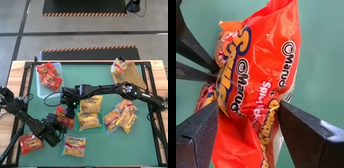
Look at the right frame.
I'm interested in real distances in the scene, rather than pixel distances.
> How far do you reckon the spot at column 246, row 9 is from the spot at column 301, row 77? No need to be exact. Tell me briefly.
Around 96 mm.
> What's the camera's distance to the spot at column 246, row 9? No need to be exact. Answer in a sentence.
It's about 167 mm away.
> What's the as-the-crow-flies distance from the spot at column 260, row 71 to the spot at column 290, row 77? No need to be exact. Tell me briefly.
Somewhere around 20 mm.
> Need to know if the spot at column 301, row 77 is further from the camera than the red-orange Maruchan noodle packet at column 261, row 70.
Yes
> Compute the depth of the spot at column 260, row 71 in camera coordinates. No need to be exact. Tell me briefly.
Maybe 100 mm.
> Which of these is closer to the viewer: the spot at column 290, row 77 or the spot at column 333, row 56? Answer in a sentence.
Pretty sure it's the spot at column 290, row 77.
